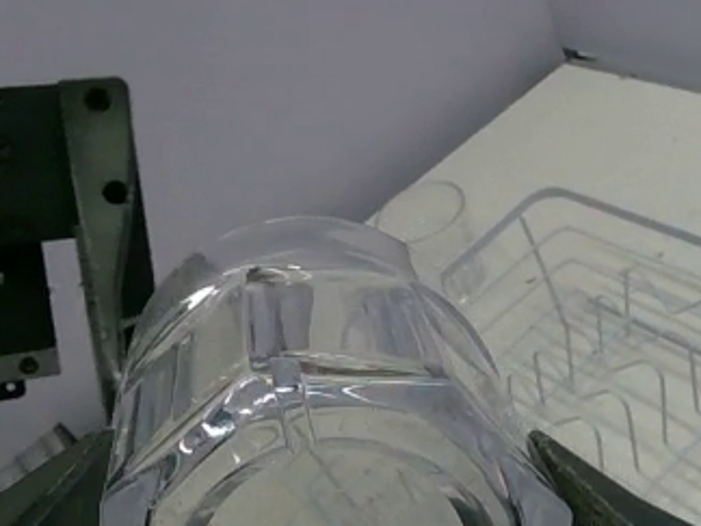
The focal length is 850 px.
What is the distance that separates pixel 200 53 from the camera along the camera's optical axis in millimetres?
812

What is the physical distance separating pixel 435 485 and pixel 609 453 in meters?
0.53

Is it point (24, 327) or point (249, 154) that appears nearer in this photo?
point (24, 327)

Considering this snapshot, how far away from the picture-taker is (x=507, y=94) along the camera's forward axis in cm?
103.9

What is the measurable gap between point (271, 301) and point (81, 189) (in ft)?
0.42

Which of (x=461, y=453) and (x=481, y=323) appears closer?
(x=461, y=453)

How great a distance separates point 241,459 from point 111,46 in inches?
28.47

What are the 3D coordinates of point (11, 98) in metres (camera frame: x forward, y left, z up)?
(0.254, 0.101, 0.049)

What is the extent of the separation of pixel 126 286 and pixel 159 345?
0.10 m

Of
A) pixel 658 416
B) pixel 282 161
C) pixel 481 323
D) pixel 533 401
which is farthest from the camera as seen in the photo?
pixel 282 161

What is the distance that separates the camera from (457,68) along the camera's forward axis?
0.99m

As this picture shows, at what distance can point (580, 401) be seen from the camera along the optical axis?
0.64 metres

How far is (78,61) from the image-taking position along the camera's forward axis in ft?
2.47

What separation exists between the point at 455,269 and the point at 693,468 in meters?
0.31

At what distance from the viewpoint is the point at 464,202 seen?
2.894 ft

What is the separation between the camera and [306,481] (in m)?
0.10

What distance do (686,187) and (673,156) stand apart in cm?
5.0

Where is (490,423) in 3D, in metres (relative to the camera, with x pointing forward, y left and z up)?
(0.111, -0.018, -0.021)

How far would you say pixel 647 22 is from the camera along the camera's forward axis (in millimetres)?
923

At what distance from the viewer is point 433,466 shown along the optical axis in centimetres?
10.6

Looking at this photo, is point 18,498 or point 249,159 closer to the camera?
point 18,498

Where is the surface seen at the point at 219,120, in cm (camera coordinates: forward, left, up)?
(84.6, 12.9, 13.9)

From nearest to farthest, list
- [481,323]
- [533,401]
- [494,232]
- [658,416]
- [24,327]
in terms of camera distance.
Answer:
[24,327]
[658,416]
[533,401]
[481,323]
[494,232]
